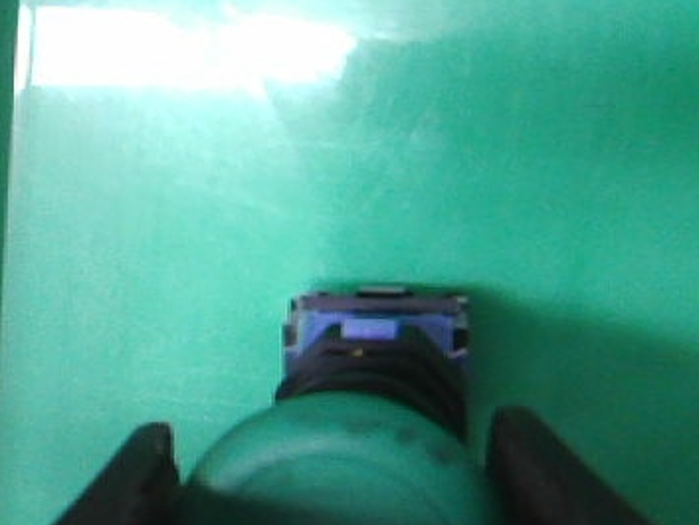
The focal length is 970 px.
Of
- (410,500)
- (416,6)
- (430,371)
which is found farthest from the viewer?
(416,6)

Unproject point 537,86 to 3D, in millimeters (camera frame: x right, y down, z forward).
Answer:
(34, -32, 174)

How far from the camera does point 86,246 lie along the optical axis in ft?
0.60

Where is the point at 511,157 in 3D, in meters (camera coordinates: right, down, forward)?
(0.029, -0.019, 0.176)

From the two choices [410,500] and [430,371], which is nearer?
[410,500]

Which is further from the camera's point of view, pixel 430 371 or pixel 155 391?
pixel 155 391

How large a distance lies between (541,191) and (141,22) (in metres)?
0.08

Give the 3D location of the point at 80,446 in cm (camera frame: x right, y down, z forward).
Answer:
(-5.2, 3.5, 18.9)

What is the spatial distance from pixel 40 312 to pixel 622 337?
10.9 centimetres

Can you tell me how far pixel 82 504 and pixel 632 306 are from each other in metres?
0.12

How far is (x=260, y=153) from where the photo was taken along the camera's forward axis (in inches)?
7.06

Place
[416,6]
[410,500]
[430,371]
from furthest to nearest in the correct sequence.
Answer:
1. [416,6]
2. [430,371]
3. [410,500]

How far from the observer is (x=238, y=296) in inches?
7.21

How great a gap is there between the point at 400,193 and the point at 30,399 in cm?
8.1

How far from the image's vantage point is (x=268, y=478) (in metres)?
0.11

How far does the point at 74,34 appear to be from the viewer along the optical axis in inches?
7.03

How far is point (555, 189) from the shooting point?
0.578 feet

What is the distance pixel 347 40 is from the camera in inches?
6.91

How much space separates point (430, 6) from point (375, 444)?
0.309ft

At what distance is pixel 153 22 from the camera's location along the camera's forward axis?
17.8cm

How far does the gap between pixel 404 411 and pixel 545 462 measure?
0.72 inches

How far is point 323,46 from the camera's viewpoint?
17.6cm

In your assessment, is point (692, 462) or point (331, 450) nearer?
point (331, 450)
